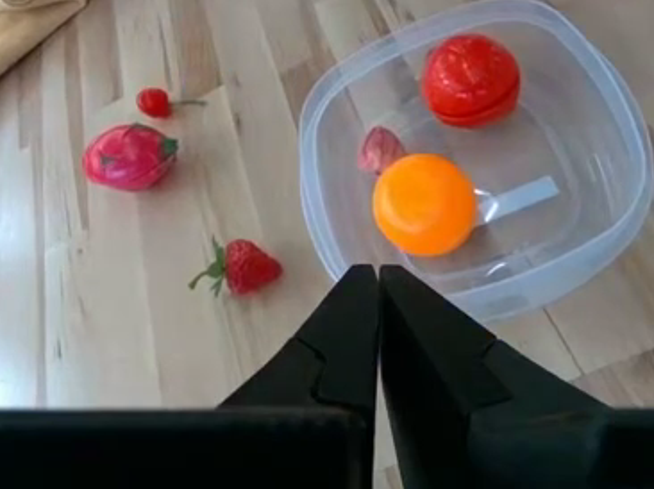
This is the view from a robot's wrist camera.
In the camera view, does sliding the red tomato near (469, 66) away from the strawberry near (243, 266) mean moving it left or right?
right

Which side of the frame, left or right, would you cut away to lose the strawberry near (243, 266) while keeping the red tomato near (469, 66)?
left

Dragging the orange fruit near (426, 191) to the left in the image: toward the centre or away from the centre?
toward the centre

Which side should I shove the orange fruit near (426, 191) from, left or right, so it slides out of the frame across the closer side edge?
left

